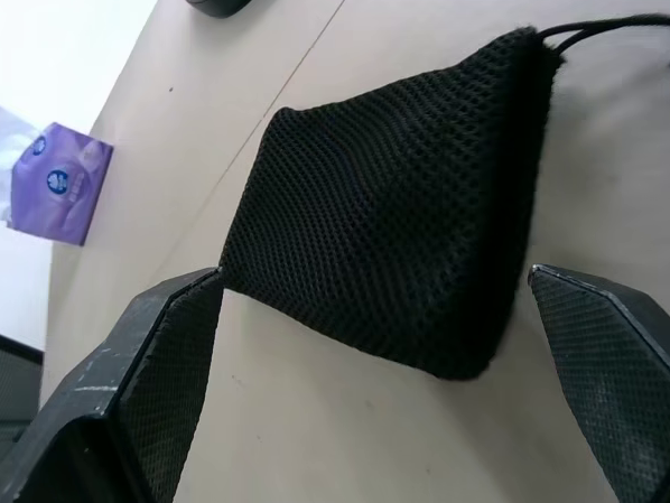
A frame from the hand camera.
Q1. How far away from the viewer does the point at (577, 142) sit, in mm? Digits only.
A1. 124

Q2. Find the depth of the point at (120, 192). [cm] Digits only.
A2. 42.6

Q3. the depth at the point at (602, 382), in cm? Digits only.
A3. 7.5

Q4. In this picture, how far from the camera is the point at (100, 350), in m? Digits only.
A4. 0.064

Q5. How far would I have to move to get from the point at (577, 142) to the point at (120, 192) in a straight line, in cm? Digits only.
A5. 41.0

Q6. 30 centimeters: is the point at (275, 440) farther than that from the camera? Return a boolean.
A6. False

